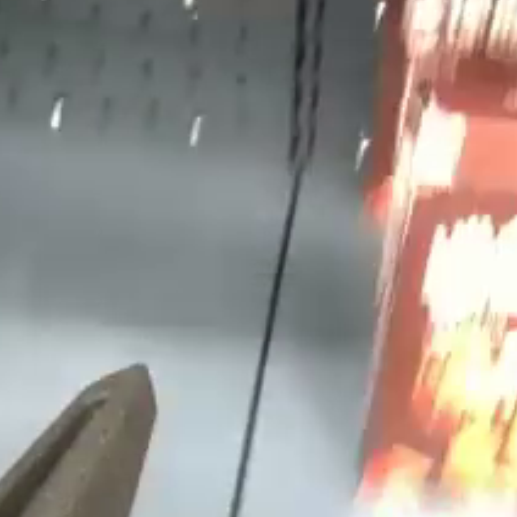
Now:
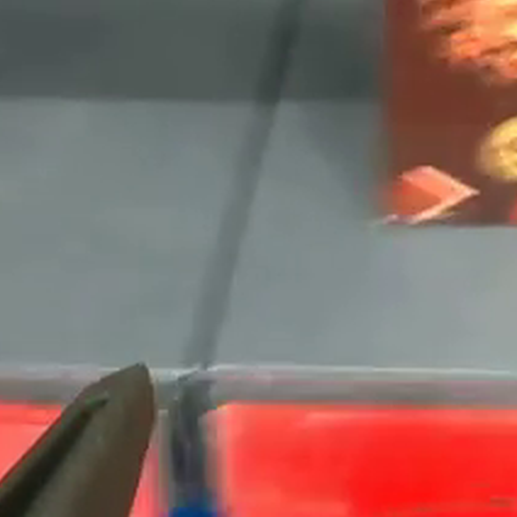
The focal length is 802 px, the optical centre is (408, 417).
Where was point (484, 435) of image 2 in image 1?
out of view
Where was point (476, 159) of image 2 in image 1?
[440, 454]
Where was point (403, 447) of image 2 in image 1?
out of view
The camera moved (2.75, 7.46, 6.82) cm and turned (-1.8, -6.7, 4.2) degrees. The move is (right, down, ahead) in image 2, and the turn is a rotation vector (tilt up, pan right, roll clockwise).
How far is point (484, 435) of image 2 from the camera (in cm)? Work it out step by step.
Same point in image 1: out of view, so can't triangulate
Depth by eye: about 19.9 cm
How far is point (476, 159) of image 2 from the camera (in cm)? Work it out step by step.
Same point in image 1: (440, 454)
Lens distortion: small
Corrected for the turn = (440, 454) rotated by (1.8, 6.7, -4.2) degrees = (536, 423)
Shift in y = 423 - 159 = 264 px
Pixels from centre = 423 - 417 = 6 px
Depth = (focal length * move down - pixels from centre * move ahead) / shift = (802 * 7.46 - 6 * 6.82) / 264 = (5982.92 - 40.92) / 264 = 5942 / 264 = 22.5 cm
